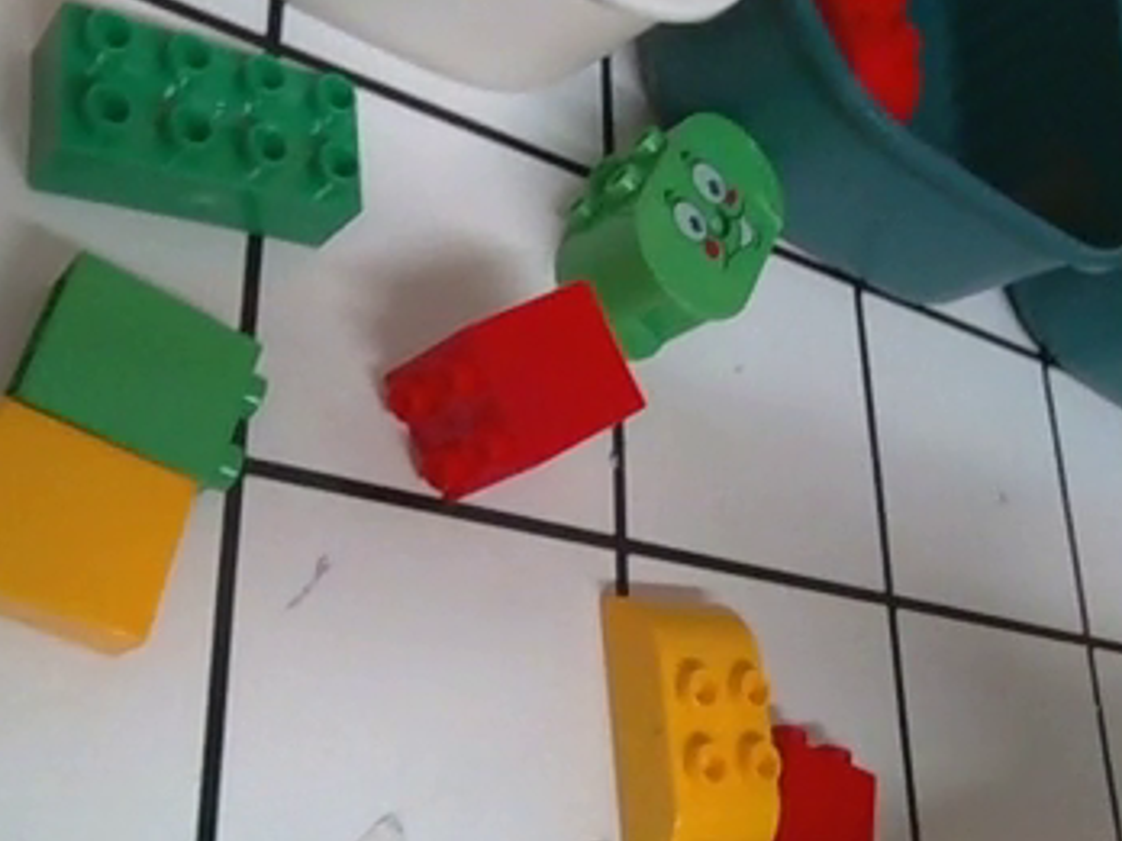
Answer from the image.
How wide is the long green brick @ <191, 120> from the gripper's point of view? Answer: Maybe 3.5 centimetres.
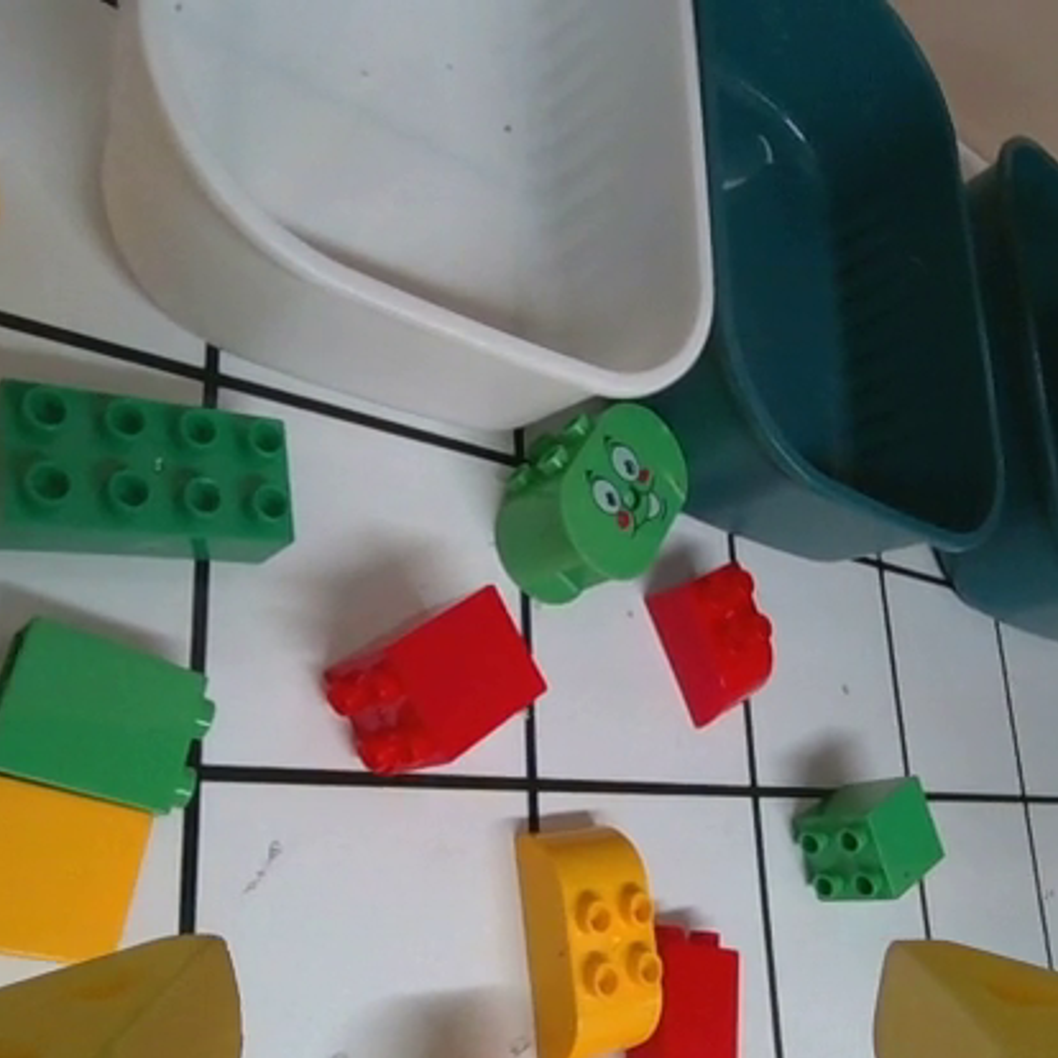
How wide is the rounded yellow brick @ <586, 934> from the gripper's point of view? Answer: Maybe 3.6 centimetres.
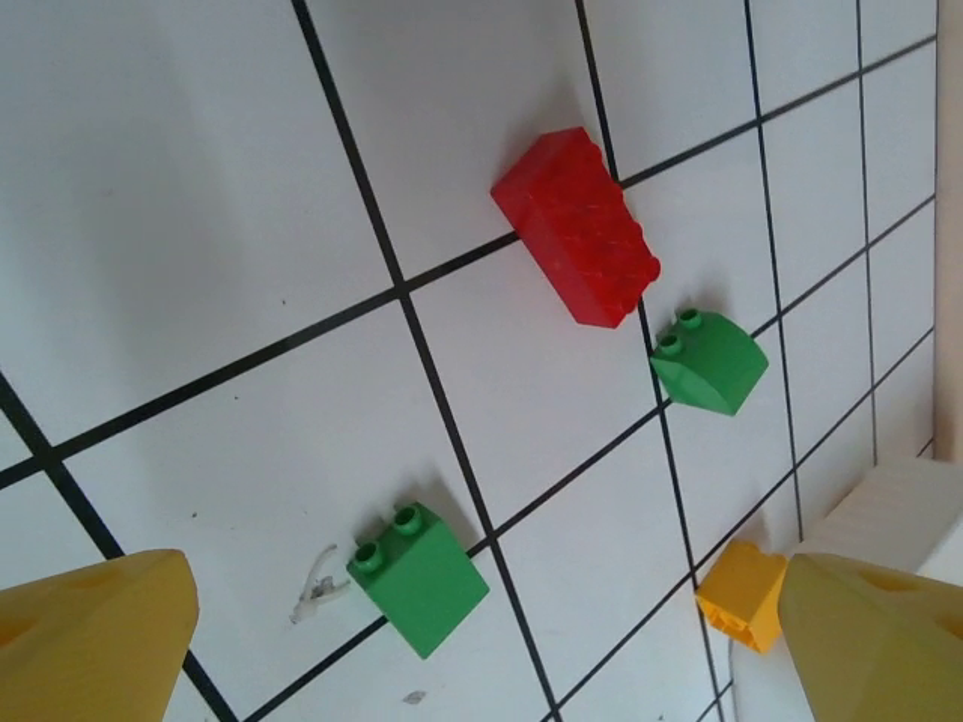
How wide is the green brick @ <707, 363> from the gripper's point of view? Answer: Maybe 4.5 centimetres.
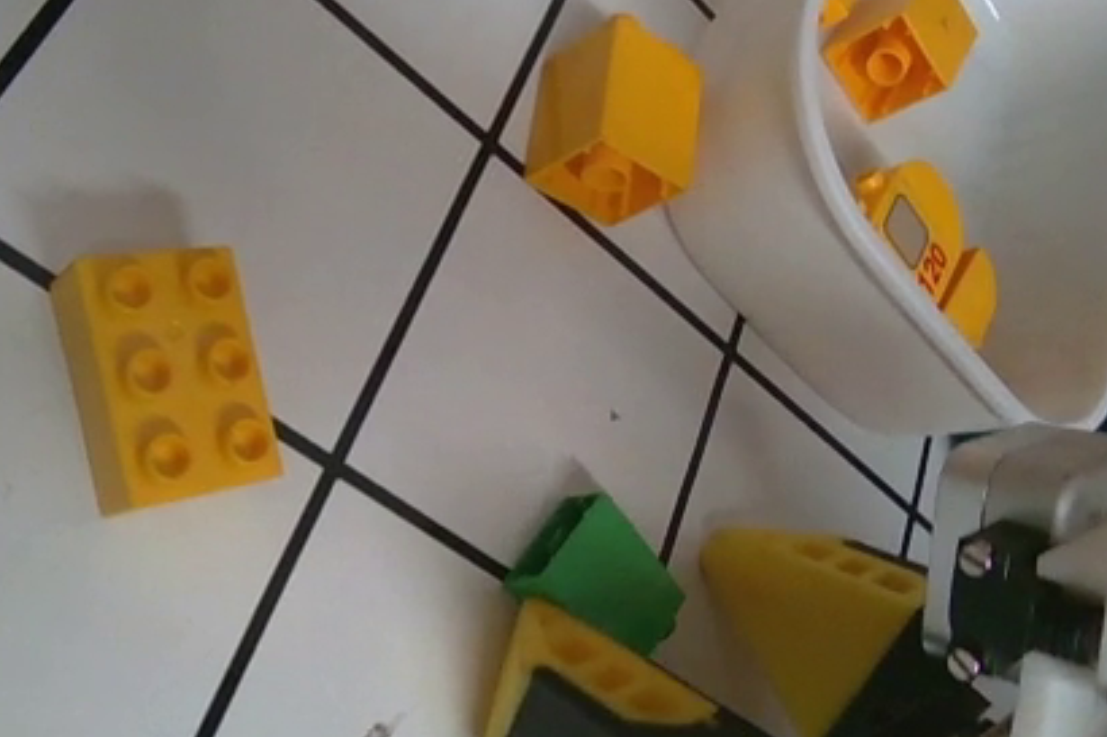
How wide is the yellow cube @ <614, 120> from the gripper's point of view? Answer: Maybe 4.4 centimetres.
